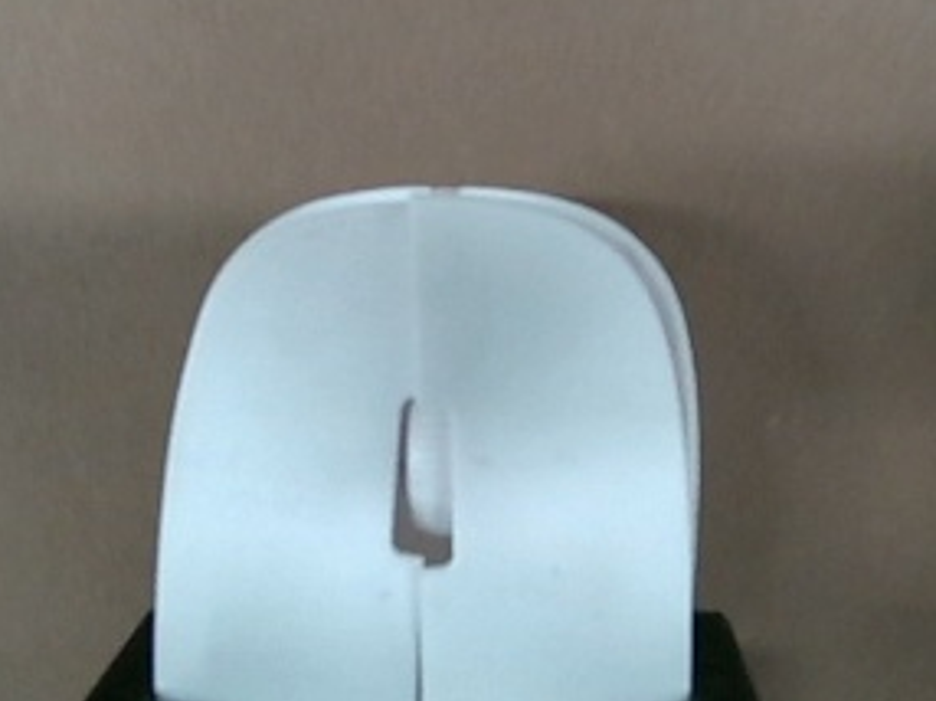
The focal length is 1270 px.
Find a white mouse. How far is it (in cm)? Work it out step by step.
Pixel: (427, 558)
Edge pixels: (158, 601), (688, 601)
Apparent size = 688 - 158 = 530 px
True size ≈ 5.5 cm
Depth = focal length · true size / apparent size = 1270 · 5.5 / 530 = 13.2 cm
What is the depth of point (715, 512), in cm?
15.8
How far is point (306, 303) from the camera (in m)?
0.132
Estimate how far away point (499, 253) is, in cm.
13.0
